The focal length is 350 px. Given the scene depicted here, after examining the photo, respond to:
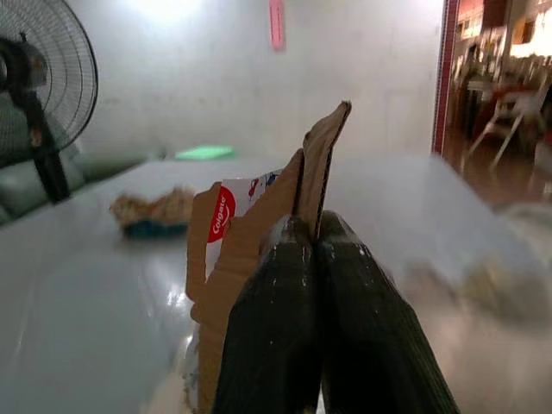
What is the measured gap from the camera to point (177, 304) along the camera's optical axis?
1.063 feet

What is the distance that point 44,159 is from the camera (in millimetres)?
874

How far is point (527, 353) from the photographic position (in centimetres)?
17.6

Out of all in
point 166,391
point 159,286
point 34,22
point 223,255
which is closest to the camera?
point 223,255

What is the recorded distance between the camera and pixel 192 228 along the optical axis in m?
0.209

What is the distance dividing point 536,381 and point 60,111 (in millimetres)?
957

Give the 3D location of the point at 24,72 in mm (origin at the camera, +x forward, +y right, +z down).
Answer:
(774, -559, -296)

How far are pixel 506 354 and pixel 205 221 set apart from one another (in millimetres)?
173

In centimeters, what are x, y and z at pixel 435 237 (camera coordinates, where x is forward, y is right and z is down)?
(41.7, 19.1, 3.9)

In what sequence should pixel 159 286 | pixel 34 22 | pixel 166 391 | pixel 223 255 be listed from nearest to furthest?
pixel 223 255 → pixel 166 391 → pixel 159 286 → pixel 34 22

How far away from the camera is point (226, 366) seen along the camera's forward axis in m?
0.059

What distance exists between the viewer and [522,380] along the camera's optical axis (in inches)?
6.76

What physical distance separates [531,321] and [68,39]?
90.8cm

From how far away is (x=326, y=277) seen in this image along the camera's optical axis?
70 mm

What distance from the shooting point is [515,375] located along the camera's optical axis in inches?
6.82

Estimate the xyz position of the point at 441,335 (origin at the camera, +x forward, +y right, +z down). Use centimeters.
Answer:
(19.1, 9.1, 7.2)

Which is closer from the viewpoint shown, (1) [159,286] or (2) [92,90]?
(1) [159,286]

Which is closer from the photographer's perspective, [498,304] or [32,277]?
[498,304]

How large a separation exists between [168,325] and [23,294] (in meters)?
0.182

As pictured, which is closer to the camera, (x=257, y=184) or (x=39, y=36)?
(x=257, y=184)

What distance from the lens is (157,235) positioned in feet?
1.502

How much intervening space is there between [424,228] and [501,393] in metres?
0.288
